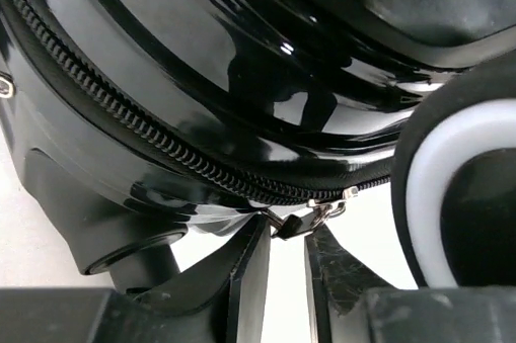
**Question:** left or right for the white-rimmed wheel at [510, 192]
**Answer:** right

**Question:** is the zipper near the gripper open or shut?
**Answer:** it looks shut along the part you can see.

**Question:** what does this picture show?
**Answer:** it's a close-up of a gripper at the zipper pull of a shiny black suitcase.

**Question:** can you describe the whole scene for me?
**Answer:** a glossy black hard-shell suitcase fills most of the view, with a dark zipper running along it and a wheel with a white ring at the right. two dark gripper fingers reach up from the bottom around a small zipper pull. the surface behind it all is pale and bright.

